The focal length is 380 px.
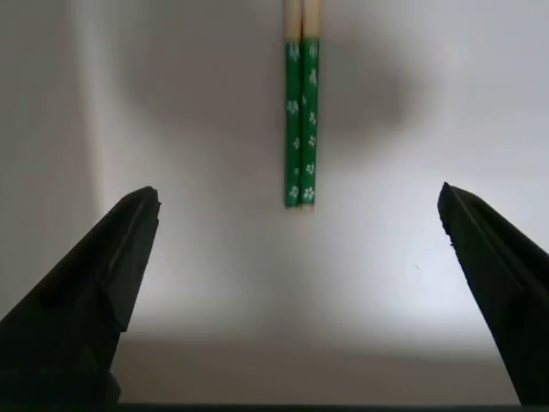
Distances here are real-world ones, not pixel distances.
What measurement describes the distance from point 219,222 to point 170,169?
3.9 centimetres

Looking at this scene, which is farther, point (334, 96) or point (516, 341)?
point (334, 96)

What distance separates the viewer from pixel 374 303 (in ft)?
0.719

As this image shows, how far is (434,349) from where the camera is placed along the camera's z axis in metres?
0.226

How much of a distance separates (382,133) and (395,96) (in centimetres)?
2.0

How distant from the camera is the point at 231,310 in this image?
0.221 meters

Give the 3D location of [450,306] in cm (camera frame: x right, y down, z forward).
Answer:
(10.2, 5.8, 21.7)

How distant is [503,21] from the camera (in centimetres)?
18.7

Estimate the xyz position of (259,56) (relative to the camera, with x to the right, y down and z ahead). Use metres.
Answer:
(-0.008, -0.075, 0.188)

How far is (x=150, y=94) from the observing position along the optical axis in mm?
189

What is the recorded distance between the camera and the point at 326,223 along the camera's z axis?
0.694ft

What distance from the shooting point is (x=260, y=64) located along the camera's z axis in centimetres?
18.9

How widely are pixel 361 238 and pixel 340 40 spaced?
0.349ft

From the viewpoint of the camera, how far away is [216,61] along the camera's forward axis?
18.8 centimetres

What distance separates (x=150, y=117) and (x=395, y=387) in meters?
0.217

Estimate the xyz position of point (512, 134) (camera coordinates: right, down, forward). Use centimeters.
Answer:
(12.8, -3.8, 19.9)

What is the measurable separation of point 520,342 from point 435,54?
0.152 meters

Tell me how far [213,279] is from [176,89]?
106 millimetres

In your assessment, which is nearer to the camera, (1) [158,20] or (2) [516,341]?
(2) [516,341]

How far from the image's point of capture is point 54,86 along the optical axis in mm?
155
